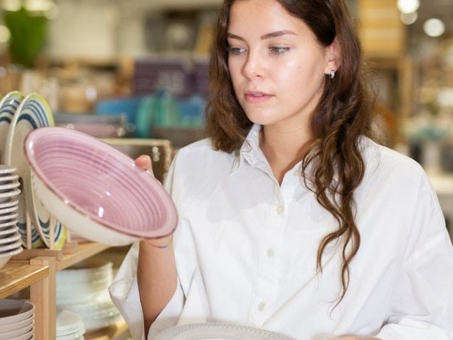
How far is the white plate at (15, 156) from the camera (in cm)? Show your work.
Opposite edges: (26, 94), (32, 247)
Physical size ≈ 33.4 cm
Apparent size = sqrt((32 - 26)^2 + (247 - 94)^2) = 153 px
Focal length ≈ 780 px
Depth = focal length * physical size / apparent size = 780 * 33.4 / 153 = 170.3 cm
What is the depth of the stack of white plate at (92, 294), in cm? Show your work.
Opposite edges: (90, 258), (90, 331)
Physical size ≈ 20.7 cm
Apparent size = 331 - 258 = 73 px
Depth = focal length * physical size / apparent size = 780 * 20.7 / 73 = 221.2 cm
